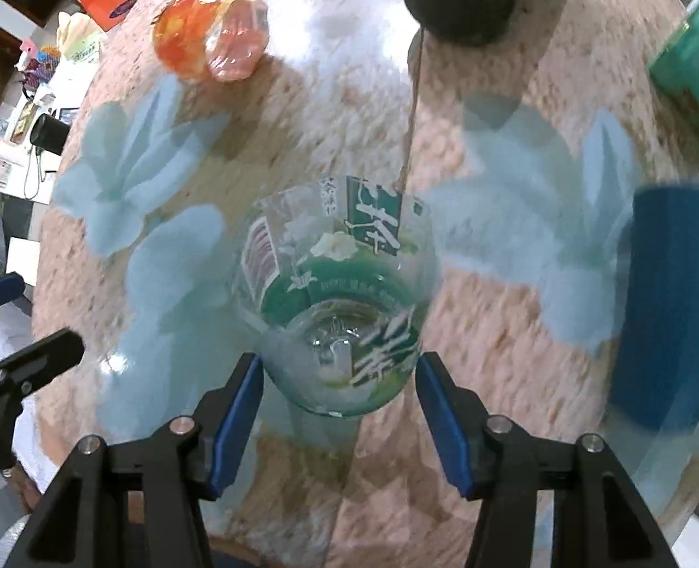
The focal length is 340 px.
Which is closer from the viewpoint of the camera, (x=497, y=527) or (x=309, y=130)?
(x=497, y=527)

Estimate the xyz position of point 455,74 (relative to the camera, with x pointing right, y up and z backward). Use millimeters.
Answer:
(57, 109, -145)

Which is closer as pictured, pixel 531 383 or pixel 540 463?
pixel 540 463

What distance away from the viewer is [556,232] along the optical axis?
0.443 feet

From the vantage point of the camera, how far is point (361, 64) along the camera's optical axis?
156 mm

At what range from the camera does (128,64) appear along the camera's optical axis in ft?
0.657

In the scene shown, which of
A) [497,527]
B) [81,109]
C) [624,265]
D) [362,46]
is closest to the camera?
[497,527]

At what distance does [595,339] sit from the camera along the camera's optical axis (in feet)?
0.425

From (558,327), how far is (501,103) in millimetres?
114

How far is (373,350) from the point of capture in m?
0.092

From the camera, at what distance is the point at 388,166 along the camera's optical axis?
153mm

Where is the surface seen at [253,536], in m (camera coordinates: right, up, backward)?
(-0.060, -0.164, -0.166)

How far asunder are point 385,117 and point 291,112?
52mm

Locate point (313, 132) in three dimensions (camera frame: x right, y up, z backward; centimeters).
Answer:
(-1.8, 7.8, -16.1)

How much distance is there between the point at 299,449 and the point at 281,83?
0.665 feet

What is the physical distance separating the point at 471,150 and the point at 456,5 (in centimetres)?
7.2

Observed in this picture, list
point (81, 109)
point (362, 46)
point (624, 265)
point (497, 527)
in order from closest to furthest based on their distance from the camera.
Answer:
point (497, 527)
point (624, 265)
point (362, 46)
point (81, 109)

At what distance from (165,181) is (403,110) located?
0.485 ft

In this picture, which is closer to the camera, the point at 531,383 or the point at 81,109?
the point at 531,383

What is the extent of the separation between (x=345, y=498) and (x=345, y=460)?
1.00 inches

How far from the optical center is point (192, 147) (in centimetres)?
17.7

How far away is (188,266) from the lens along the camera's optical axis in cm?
17.5

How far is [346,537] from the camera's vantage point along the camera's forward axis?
15.3 centimetres
